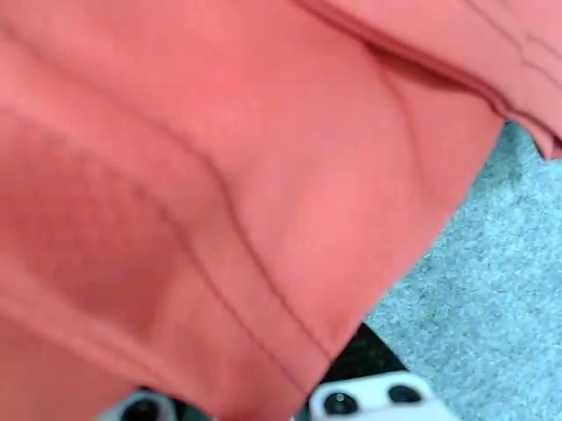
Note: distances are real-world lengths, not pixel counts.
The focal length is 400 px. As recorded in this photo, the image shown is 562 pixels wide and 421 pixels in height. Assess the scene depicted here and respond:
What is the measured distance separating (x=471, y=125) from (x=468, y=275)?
0.06m

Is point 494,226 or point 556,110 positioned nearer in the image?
point 556,110

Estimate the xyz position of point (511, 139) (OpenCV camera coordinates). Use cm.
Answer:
(8.4, -2.3, 14.0)

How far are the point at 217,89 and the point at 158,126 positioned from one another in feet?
0.06

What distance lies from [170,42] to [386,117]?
2.38 inches

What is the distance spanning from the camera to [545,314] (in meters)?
0.16

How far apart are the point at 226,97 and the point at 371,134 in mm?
41

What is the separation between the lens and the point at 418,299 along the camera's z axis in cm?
15.0

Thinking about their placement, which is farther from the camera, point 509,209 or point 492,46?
point 509,209

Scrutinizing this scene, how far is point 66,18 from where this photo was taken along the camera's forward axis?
0.10 m

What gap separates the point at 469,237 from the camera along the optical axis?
147mm

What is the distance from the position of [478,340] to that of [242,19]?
0.15 meters

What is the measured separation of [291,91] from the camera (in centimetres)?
10.6

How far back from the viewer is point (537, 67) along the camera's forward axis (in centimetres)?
11.1

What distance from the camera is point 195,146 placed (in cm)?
10.0

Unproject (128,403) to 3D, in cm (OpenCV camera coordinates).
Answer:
(-2.6, 3.7, 7.4)

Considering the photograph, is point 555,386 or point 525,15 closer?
point 525,15

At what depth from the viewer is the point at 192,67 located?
10.2cm

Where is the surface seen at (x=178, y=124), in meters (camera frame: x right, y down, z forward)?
(-0.023, -0.020, 0.100)

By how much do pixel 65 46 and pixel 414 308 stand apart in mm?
140

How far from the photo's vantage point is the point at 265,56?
10.5 cm
